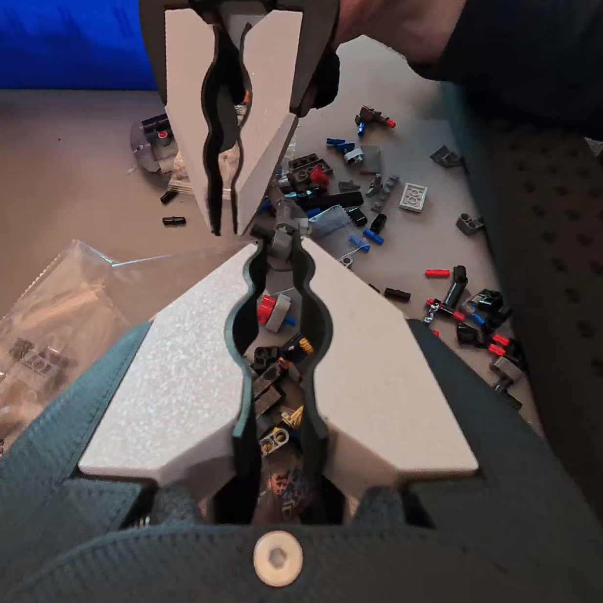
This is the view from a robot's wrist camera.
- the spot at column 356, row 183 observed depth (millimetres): 313
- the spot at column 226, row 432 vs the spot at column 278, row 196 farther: spot at column 278, row 196
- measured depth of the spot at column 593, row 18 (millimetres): 259
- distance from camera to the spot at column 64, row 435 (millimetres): 67
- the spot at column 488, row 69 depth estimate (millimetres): 284
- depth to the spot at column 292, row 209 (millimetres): 169
